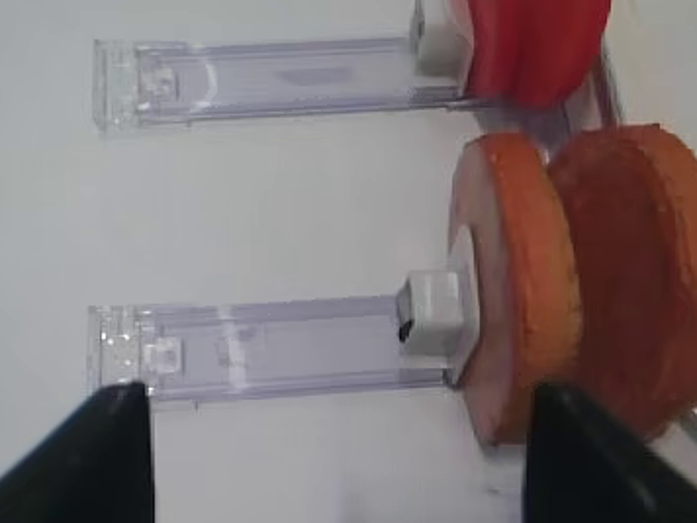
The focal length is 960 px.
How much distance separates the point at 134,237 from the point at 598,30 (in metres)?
0.18

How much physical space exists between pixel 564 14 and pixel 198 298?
0.535 ft

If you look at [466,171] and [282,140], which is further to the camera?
[282,140]

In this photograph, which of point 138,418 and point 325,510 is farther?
point 325,510

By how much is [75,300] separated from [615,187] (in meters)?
0.19

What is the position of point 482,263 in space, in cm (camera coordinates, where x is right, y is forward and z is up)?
(4.0, 28.6, 0.0)

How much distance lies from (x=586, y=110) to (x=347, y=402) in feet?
0.50

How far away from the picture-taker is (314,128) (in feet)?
1.24

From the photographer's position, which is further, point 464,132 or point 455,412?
point 464,132

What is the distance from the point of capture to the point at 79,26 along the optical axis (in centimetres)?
39.1

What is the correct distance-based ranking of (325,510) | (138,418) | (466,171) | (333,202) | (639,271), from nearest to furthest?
1. (138,418)
2. (639,271)
3. (466,171)
4. (325,510)
5. (333,202)

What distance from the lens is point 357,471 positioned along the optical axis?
330 mm

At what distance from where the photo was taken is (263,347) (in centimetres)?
34.4

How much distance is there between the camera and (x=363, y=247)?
1.183 ft

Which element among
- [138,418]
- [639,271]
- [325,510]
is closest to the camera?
[138,418]

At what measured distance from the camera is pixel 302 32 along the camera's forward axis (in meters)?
0.40

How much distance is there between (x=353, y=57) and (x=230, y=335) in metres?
0.13

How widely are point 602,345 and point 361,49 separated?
0.17m

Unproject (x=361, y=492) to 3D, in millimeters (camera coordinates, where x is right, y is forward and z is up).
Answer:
(4, 328, -77)

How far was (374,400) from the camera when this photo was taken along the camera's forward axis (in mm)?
339

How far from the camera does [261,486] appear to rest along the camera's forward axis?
32.6 centimetres

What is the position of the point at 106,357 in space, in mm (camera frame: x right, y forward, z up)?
(-85, 339, -34)

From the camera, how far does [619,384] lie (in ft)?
0.95
